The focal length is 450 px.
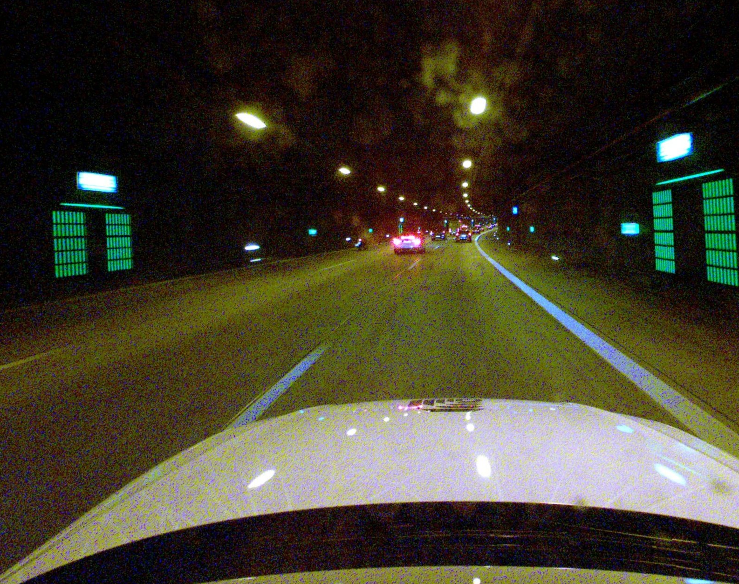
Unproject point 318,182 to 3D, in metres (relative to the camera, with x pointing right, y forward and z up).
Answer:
(-3.33, 30.98, 7.35)

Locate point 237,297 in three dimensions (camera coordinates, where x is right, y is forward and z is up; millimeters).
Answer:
(-2949, 11128, -70)

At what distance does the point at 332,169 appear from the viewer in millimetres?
24482

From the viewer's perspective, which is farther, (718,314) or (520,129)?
(520,129)

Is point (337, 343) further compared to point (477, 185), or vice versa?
point (477, 185)

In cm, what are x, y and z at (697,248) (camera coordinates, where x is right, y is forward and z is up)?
(838, 1041, 102)

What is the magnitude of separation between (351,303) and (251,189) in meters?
16.9

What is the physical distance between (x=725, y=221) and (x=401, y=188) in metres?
30.2

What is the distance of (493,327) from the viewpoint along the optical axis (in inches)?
269

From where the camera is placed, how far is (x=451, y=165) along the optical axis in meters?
24.3

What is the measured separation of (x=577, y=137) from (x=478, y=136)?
13.7ft

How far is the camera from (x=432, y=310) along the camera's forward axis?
862 cm

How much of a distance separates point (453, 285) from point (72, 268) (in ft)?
34.5

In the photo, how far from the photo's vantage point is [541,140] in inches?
693

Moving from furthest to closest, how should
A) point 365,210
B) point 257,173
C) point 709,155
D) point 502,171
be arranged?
point 365,210 → point 502,171 → point 257,173 → point 709,155

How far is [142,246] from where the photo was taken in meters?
16.7

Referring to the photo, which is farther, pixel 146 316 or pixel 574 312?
pixel 146 316

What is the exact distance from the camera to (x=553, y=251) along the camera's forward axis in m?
24.2

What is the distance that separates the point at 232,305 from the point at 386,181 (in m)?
23.0

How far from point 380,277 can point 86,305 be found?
7.45m

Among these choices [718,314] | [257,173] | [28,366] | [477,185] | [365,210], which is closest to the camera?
[28,366]

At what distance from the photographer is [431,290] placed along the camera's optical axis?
11.2m

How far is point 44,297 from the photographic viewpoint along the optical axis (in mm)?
11807
